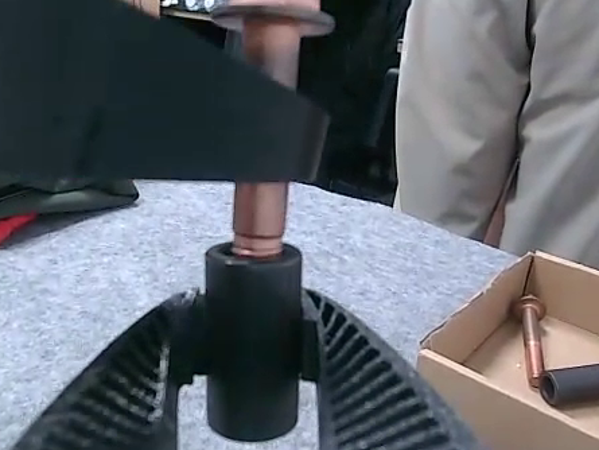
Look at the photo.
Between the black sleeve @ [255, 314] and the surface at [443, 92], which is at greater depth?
The surface at [443, 92]
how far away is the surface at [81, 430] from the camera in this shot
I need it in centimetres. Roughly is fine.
9 centimetres
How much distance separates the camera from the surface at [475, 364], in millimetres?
353 millimetres
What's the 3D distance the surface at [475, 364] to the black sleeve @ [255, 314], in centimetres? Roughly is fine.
27 centimetres
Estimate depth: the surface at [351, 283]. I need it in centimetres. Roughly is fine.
43 centimetres
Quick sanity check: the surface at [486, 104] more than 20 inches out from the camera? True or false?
True
